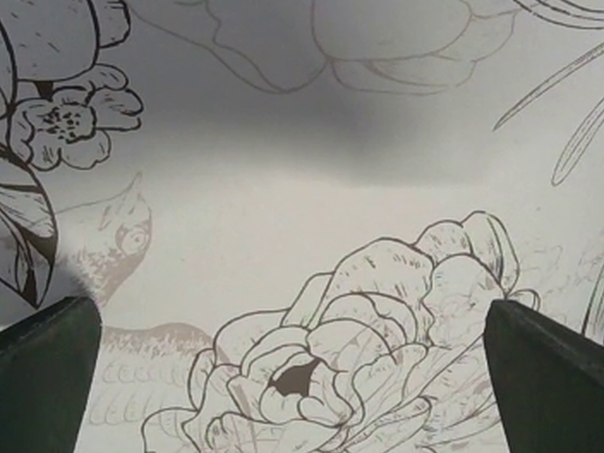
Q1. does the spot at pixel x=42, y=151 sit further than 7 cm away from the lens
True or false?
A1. true

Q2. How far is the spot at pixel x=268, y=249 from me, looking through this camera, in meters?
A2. It's 0.16 m away.

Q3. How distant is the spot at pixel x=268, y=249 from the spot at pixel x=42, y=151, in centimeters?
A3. approx 6 cm

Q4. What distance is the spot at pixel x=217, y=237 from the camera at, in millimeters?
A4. The depth is 155 mm.

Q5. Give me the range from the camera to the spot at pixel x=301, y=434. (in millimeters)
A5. It's roughly 216 mm from the lens.

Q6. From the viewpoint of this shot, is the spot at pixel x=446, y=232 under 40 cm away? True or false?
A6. true

